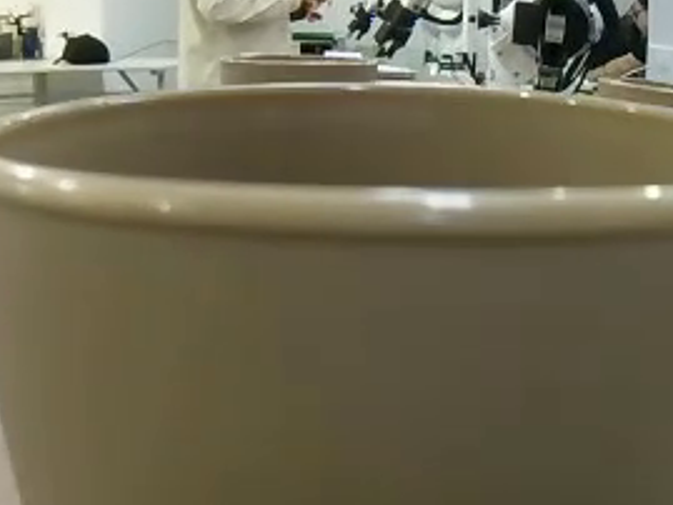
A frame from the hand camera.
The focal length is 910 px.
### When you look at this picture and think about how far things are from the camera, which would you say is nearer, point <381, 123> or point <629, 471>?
point <629, 471>

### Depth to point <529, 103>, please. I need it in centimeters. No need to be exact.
around 11 cm

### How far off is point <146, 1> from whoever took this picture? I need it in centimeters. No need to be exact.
around 378 cm

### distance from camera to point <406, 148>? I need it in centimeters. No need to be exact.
around 12 cm

